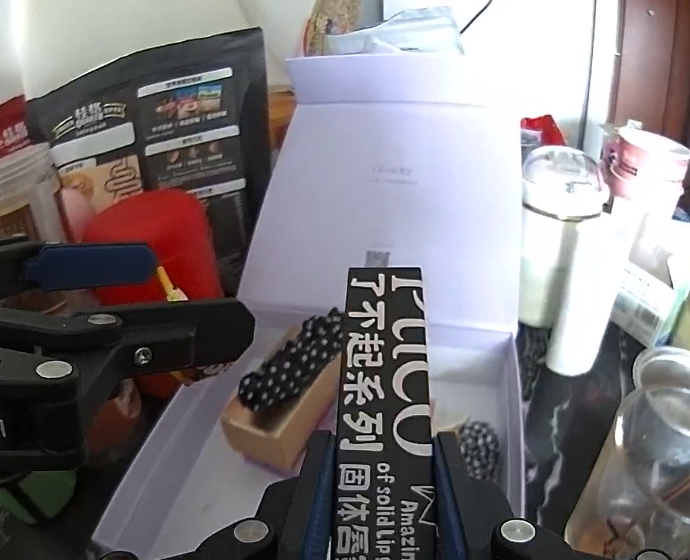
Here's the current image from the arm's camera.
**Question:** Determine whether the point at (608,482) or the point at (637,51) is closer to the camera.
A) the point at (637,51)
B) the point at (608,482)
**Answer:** B

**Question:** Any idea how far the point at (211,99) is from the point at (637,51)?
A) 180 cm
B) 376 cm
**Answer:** B

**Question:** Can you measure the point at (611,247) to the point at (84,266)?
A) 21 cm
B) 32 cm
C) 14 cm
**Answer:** B

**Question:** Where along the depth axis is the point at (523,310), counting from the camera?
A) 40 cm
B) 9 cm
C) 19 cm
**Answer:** A

